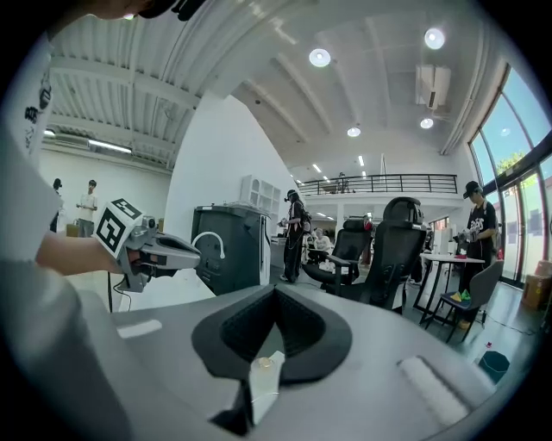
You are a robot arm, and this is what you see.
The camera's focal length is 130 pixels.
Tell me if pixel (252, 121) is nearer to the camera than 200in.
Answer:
yes
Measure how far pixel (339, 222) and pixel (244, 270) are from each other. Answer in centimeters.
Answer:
approx 519cm
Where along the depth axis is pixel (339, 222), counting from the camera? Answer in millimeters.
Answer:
Pixel (339, 222) sits about 5227mm away.
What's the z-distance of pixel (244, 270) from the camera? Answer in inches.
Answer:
Depth: 39in.
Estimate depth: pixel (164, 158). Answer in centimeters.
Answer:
That's 271cm.
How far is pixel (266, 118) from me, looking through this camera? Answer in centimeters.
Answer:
I'd estimate 485cm.
